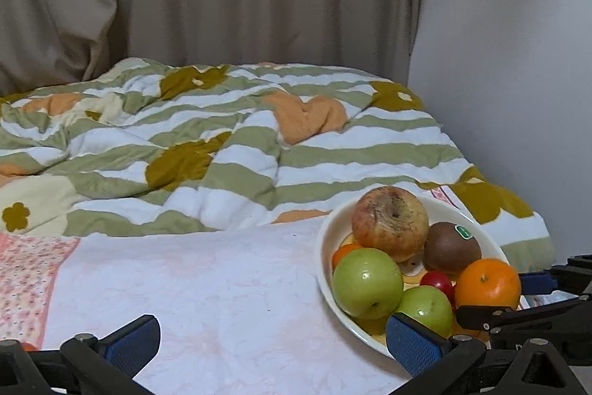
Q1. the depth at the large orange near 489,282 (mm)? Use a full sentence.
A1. The z-distance from the camera to the large orange near 489,282 is 237 millimeters.

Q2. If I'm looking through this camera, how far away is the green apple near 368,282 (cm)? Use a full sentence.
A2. From the lens, the green apple near 368,282 is about 24.6 centimeters away.

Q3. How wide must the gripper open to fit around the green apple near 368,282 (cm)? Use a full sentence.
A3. Side to side, the width of the green apple near 368,282 is about 5.4 centimeters.

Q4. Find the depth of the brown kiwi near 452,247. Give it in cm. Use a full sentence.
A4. The range from the camera to the brown kiwi near 452,247 is 30.4 centimeters.

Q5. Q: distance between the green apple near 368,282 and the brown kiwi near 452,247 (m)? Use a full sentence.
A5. The green apple near 368,282 and the brown kiwi near 452,247 are 0.119 meters apart.

